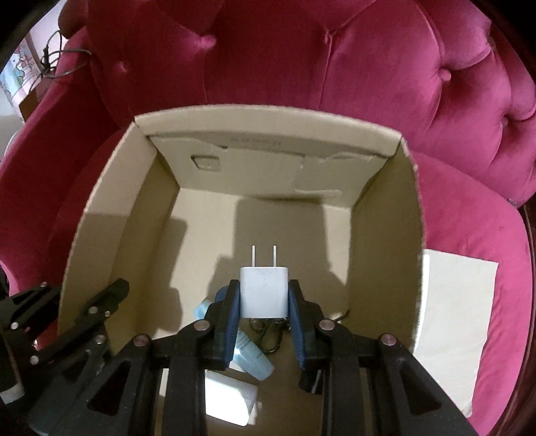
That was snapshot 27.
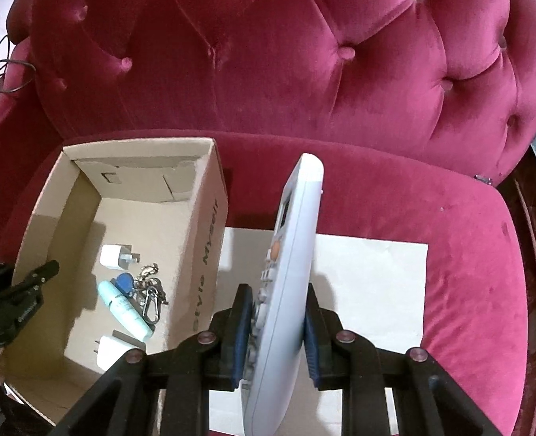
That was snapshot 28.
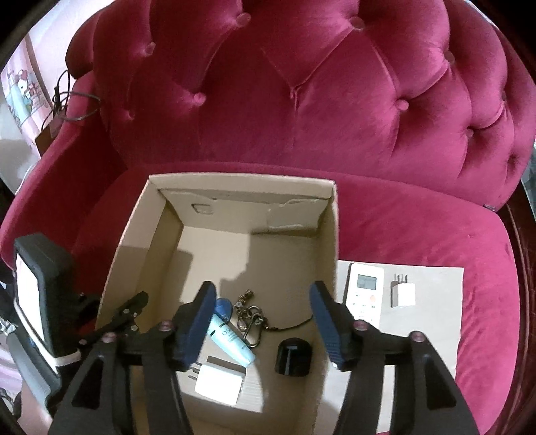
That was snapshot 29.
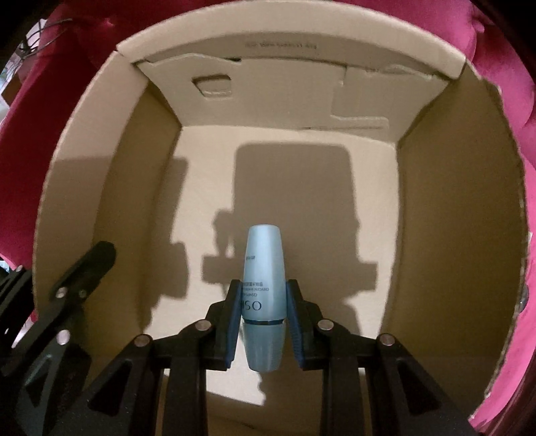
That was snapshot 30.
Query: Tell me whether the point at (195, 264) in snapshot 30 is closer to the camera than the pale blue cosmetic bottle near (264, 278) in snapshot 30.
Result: Nope
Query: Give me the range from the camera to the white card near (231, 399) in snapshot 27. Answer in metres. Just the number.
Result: 0.133
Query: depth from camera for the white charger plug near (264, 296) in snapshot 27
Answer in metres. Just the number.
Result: 0.113
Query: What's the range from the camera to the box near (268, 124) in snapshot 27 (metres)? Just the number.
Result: 0.129
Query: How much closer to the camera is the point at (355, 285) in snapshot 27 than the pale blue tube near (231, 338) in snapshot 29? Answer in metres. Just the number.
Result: 0.037
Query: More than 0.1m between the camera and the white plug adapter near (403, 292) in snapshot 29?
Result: Yep
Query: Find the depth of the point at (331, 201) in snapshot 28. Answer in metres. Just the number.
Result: 0.316
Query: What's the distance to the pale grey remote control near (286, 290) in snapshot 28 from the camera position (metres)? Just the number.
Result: 0.091
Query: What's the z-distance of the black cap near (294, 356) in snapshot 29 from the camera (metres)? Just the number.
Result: 0.189
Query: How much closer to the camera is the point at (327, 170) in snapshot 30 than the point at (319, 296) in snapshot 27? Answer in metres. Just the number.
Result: 0.035
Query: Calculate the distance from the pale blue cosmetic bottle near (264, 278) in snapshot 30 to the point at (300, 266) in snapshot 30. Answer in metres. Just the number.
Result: 0.042
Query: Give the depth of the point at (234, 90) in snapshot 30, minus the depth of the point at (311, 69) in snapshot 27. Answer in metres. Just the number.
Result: -0.086
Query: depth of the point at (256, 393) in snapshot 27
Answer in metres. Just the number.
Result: 0.140
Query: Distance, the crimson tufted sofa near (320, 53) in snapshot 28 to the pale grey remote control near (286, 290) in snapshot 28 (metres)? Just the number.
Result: 0.324
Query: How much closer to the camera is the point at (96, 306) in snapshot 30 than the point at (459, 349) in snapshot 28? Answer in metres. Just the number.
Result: 0.120
